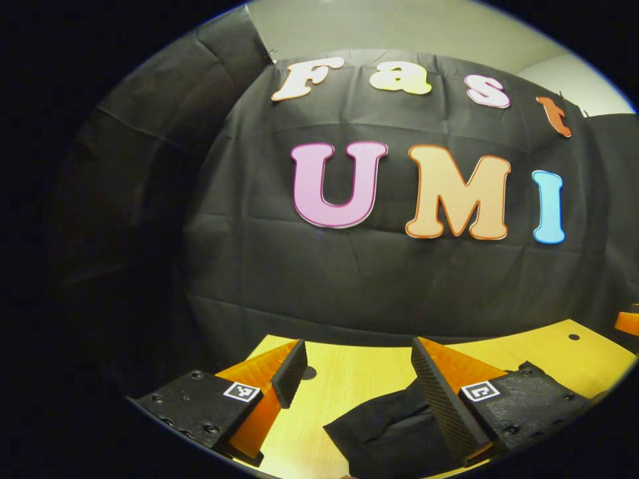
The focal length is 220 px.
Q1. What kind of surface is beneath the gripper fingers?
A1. A yellowish wooden tabletop

Q2. How far into the scene is the yellow wooden table seen at x=348, y=382, counting from the camera?
A2. 0.332 m

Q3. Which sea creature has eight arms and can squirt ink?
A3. An octopus

Q4. Tell me the distance from the camera to the spot at x=283, y=304.
A4. 0.666 m

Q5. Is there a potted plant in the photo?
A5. No, there is no potted plant in the photo.

Q6. Please give distance of the yellow wooden table seen at x=348, y=382 from the spot at x=243, y=227.
A6. 0.621 m

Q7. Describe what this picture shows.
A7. A fisheye view shows two gripper fingers in front of a black cloth backdrop decorated with colorful letters spelling "Fast UMI".

